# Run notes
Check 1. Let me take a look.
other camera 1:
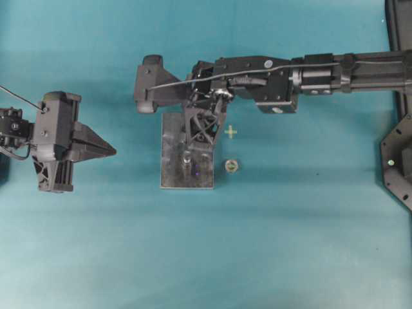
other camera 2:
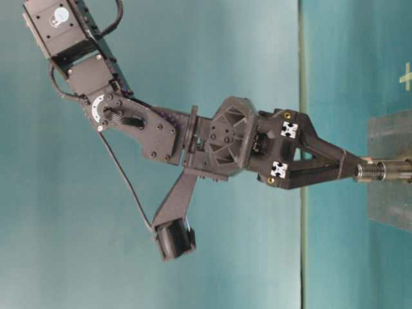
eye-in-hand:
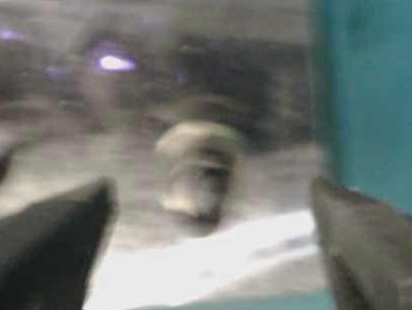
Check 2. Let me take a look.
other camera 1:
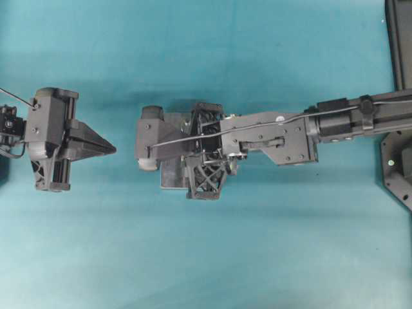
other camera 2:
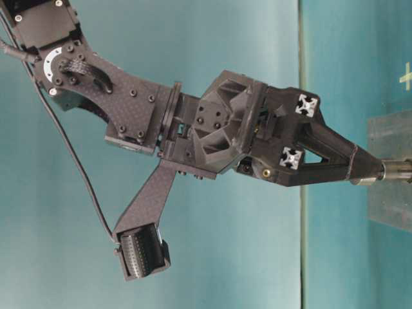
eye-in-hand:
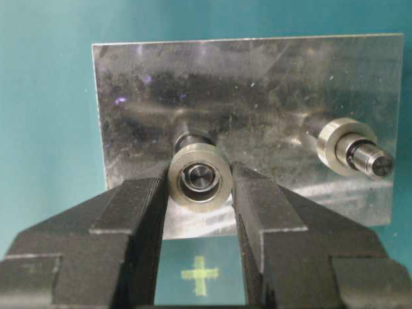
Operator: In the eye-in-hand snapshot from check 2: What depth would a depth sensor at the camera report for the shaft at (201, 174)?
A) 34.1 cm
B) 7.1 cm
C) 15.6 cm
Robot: C
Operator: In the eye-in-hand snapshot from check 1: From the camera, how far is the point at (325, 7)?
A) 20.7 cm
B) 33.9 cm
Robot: A
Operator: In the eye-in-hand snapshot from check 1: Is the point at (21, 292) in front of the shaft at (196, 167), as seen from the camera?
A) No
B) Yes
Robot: B
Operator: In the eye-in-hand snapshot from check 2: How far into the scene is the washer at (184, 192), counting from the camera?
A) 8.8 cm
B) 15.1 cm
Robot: B
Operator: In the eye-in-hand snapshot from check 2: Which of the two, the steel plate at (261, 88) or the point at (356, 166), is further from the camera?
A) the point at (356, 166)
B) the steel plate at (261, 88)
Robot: B
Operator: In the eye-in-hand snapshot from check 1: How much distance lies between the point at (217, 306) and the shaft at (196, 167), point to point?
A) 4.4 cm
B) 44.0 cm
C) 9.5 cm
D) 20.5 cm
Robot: C
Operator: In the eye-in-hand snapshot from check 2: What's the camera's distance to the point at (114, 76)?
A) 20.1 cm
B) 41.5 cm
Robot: A
